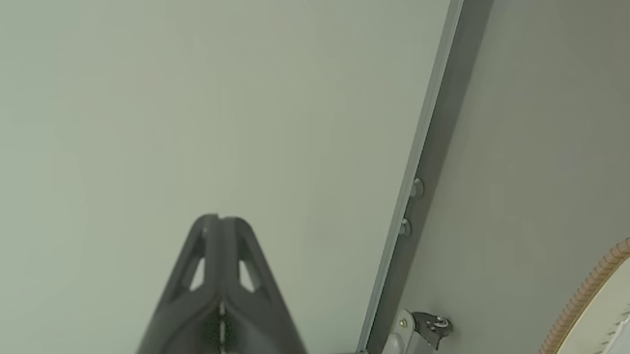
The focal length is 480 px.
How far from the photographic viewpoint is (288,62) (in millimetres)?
691

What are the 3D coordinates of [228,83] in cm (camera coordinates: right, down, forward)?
(-12.3, -13.5, 68.1)

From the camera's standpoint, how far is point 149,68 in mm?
636

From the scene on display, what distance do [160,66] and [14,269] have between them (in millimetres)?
435

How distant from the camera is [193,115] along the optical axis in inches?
27.06

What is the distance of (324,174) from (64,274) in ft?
1.564

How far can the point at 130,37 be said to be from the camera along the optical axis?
609 millimetres

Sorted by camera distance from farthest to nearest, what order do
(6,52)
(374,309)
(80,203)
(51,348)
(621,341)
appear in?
(374,309)
(51,348)
(80,203)
(6,52)
(621,341)

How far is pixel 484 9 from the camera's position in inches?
29.68

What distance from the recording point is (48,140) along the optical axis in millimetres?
638

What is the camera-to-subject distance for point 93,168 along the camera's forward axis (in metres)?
0.679

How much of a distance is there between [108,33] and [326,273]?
56.9 centimetres

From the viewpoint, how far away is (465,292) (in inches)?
32.85

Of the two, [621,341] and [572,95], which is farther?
[572,95]

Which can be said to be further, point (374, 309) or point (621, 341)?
point (374, 309)

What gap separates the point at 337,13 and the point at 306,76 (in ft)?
0.306

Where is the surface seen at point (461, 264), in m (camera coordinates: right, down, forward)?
(0.233, 0.145, 0.844)

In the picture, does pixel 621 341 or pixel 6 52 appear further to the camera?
pixel 6 52

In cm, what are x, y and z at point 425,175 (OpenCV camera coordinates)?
(19.6, -0.2, 93.7)

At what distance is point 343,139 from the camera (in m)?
0.777

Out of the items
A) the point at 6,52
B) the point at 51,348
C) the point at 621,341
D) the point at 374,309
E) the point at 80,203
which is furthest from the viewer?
the point at 374,309

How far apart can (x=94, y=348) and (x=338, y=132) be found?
61.3 centimetres

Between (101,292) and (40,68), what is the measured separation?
412 mm
